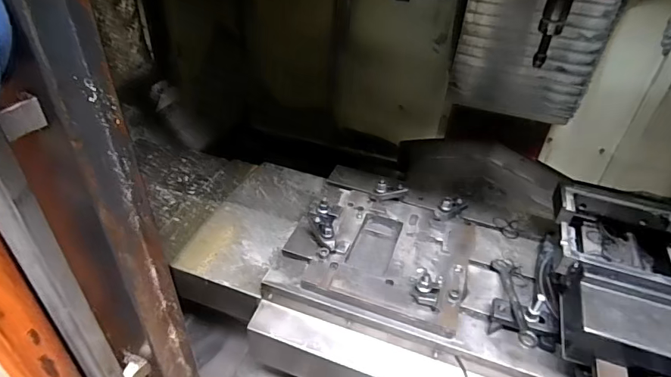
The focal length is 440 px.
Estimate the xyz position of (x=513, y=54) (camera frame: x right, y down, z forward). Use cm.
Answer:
(57.0, -42.9, 140.3)

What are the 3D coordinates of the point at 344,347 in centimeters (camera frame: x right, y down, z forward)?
(1.9, 34.4, 94.8)

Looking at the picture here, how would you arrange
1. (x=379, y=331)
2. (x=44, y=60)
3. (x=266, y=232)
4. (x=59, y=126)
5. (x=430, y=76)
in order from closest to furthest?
1. (x=44, y=60)
2. (x=59, y=126)
3. (x=379, y=331)
4. (x=266, y=232)
5. (x=430, y=76)

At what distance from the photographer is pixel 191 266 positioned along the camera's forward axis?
1.057 m

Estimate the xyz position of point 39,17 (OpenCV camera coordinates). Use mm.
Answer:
(-215, -125, 319)

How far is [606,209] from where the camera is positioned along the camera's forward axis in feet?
3.036

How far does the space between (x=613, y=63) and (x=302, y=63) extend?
110.1cm

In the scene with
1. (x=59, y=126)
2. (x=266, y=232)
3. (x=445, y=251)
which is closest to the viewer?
(x=59, y=126)

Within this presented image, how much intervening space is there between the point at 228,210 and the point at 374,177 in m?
0.423

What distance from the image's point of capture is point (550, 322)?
85.5 centimetres

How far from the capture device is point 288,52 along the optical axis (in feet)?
5.823

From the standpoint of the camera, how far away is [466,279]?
37.69 inches

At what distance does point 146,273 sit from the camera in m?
0.516

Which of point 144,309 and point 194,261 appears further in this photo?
point 194,261

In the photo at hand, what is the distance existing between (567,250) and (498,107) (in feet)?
2.779

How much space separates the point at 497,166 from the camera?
66.37 inches

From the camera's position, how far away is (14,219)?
36.1 cm

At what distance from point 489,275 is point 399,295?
0.754ft

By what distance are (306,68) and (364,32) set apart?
30.3 centimetres

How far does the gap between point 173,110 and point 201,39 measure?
29.6cm

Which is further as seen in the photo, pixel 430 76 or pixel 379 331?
pixel 430 76

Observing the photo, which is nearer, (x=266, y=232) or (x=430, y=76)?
(x=266, y=232)

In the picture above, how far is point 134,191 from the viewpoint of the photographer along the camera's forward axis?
459 mm
